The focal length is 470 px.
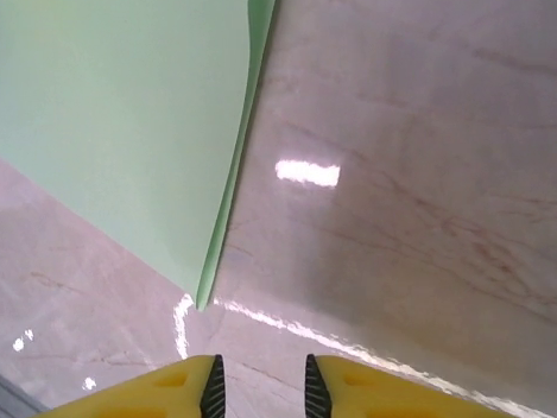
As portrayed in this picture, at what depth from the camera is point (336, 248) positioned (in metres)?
0.093

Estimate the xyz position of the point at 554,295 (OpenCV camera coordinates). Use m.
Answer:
(0.043, 0.013, 0.075)

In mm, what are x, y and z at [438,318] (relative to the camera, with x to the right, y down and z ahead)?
(30, 20, 88)

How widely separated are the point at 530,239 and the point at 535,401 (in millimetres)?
33

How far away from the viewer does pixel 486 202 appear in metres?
0.074

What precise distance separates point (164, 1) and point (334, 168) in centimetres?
4.6

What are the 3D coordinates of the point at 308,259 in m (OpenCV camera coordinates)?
(0.006, 0.011, 0.099)

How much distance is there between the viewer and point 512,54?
0.064m

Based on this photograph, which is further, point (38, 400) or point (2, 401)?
point (2, 401)

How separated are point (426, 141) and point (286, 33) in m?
0.030

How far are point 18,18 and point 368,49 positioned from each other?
94mm

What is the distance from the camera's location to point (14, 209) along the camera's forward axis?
16.2 cm

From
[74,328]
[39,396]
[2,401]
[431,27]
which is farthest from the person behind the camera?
[2,401]

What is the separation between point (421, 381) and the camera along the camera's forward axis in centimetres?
9.7

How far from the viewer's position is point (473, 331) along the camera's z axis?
0.085 meters

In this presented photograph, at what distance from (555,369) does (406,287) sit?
0.027 metres

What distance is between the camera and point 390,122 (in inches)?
3.01

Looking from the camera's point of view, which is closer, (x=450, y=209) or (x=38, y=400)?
(x=450, y=209)

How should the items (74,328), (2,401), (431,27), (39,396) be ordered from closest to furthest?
(431,27)
(74,328)
(39,396)
(2,401)

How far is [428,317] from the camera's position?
8.9 centimetres

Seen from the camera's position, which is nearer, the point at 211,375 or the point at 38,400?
the point at 211,375

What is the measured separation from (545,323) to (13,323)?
0.708 ft

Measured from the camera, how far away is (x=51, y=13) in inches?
4.25
